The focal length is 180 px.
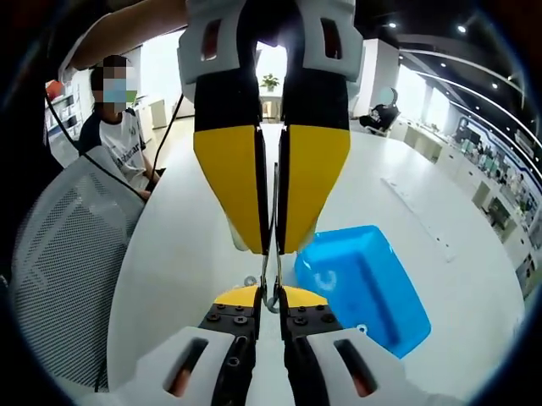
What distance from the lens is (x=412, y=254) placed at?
238 mm

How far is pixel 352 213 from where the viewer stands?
310 millimetres

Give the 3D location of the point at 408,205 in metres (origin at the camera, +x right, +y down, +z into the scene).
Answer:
(0.328, -0.003, 0.343)

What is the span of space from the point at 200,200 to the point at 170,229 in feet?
0.272

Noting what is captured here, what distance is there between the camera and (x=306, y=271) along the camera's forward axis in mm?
169

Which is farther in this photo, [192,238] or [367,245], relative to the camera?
[192,238]

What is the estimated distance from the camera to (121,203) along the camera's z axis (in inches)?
9.11

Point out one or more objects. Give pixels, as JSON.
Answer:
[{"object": "tweezers", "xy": [274, 211]}]

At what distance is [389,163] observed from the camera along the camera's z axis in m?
0.523

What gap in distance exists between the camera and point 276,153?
1.590 feet

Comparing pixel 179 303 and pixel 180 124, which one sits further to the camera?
pixel 180 124

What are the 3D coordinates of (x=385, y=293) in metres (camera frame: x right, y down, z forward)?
(0.145, 0.112, 0.177)

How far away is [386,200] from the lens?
0.351 meters

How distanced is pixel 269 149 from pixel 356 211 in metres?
0.308

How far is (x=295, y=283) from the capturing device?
0.204 m

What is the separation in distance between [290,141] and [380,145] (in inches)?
33.04

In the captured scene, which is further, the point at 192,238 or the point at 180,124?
the point at 180,124

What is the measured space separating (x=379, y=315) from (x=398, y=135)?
10.899 feet
